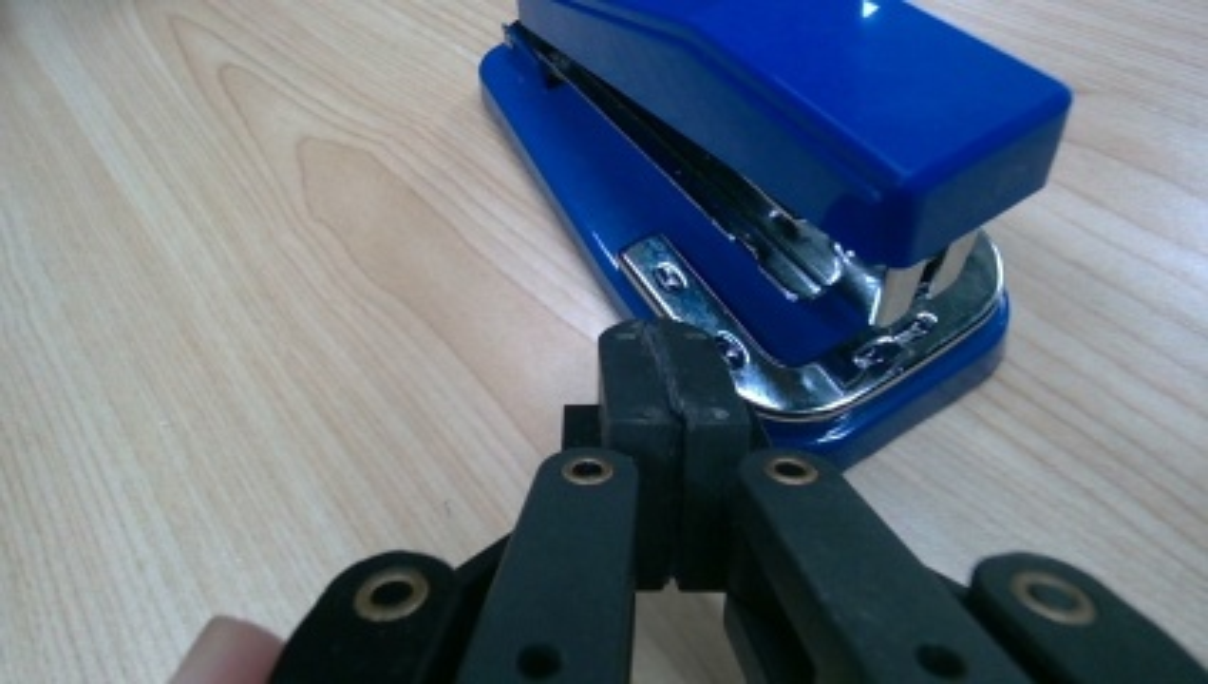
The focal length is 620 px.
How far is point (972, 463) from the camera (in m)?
0.100
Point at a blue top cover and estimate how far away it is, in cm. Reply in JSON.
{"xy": [887, 123], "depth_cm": 7.2}
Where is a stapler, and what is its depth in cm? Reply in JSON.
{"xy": [802, 243], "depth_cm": 10.3}
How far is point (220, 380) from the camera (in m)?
0.135
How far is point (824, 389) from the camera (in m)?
0.100
